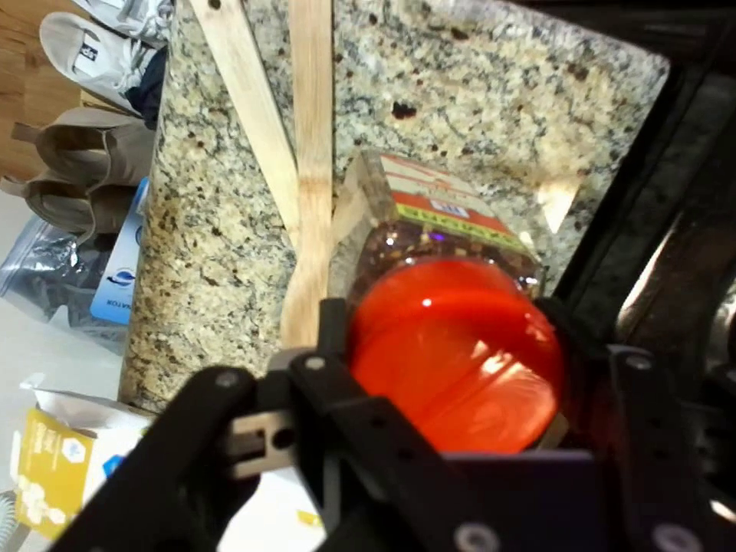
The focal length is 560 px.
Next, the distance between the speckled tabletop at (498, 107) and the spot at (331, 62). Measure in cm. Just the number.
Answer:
10.0
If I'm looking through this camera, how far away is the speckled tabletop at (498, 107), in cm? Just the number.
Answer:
33.1
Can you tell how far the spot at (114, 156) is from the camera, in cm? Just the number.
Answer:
65.7
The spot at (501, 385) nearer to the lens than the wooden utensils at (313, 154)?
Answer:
Yes.
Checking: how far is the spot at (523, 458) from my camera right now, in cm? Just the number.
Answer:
9.8
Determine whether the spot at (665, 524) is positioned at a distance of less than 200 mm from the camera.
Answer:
Yes.
